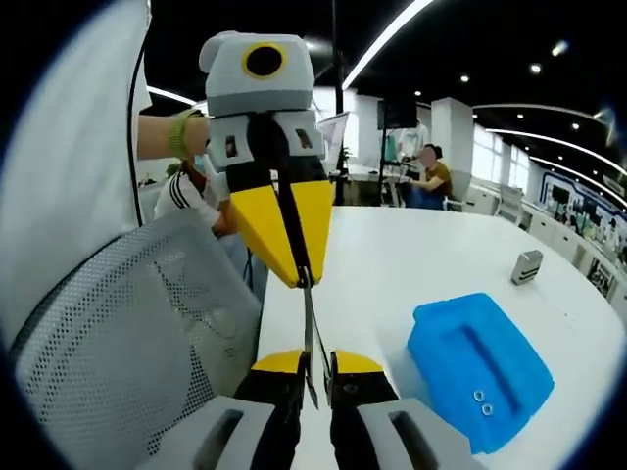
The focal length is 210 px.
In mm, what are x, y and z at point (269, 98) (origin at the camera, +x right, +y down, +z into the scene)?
(-33, -106, 114)

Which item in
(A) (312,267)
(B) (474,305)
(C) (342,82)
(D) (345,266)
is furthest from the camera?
(C) (342,82)

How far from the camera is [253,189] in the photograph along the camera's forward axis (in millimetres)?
90

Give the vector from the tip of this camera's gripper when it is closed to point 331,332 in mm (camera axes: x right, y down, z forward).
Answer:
(14, 35, 101)

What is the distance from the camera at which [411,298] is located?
0.277 m

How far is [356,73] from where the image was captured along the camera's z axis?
238.9 centimetres

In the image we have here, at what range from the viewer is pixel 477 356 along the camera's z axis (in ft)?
0.536

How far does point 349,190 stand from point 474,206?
78.69 inches

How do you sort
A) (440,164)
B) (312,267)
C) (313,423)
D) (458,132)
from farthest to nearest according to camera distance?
(458,132)
(440,164)
(313,423)
(312,267)

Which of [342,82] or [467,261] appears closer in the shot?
[467,261]

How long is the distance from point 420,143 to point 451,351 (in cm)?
263.2

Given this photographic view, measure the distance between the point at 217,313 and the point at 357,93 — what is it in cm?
454.8

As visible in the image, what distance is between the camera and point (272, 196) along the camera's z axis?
9.0cm

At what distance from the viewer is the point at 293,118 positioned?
12.7cm

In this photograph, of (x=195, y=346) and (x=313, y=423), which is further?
(x=195, y=346)

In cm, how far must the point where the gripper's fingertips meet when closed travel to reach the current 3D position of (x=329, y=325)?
11.5

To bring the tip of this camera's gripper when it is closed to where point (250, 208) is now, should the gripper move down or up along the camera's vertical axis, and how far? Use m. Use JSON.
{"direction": "up", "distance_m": 0.080}

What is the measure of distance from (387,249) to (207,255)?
1.140 ft

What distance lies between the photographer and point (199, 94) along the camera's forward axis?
2933 mm

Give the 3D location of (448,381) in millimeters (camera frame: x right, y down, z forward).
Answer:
(109, 109, 119)

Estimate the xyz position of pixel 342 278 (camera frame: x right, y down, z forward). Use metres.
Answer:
(0.041, 0.046, 0.326)

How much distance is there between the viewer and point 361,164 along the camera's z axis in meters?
3.880

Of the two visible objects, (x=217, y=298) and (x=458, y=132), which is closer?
(x=217, y=298)

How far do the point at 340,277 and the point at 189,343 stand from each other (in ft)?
0.786

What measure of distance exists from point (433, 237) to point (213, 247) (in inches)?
20.14

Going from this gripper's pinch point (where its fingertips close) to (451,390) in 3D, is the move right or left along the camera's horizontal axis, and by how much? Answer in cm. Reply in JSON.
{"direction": "right", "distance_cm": 10.6}

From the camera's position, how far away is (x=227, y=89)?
0.098 meters
